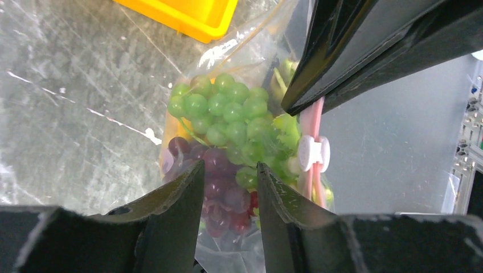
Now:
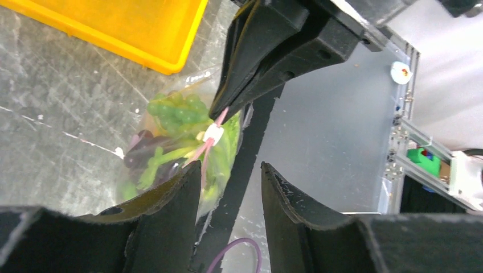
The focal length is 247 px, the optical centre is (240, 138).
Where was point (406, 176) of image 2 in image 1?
[477, 172]
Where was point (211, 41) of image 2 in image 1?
[257, 3]
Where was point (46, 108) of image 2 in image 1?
[68, 80]
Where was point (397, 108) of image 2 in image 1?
[474, 90]
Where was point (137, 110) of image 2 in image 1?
[170, 85]
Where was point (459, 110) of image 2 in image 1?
out of view
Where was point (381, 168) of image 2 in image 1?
[448, 161]
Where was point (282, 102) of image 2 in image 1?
hidden
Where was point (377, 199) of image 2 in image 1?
[442, 199]
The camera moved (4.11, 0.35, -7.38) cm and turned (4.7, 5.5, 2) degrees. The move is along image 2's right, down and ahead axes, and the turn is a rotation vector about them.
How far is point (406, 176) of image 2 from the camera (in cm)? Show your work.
Match in image 1: (477, 172)
Lens distortion: small
With the camera's turn undone = (477, 172) rotated by (-4.7, -5.5, -2) degrees = (439, 182)
Shift in x = 439 - 406 = 33 px
Pixels from centre = 439 - 240 = 199 px
Depth = (focal length · move right - pixels from centre · move ahead) / shift = (247 · 4.11 - 199 · (-7.38)) / 33 = (1015.17 - (-1468.62)) / 33 = 2483.79 / 33 = 75.3 cm
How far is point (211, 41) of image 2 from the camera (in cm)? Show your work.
Match in image 1: (257, 3)
Lens distortion: small
With the camera's turn undone = (257, 3) rotated by (-4.7, -5.5, -2) degrees = (229, 28)
Shift in x = 229 - 211 = 18 px
Pixels from centre = 229 - 240 = -11 px
Depth = (focal length · move right - pixels from centre · move ahead) / shift = (247 · 4.11 - (-11) · (-7.38)) / 18 = (1015.17 - 81.18) / 18 = 933.99 / 18 = 51.9 cm
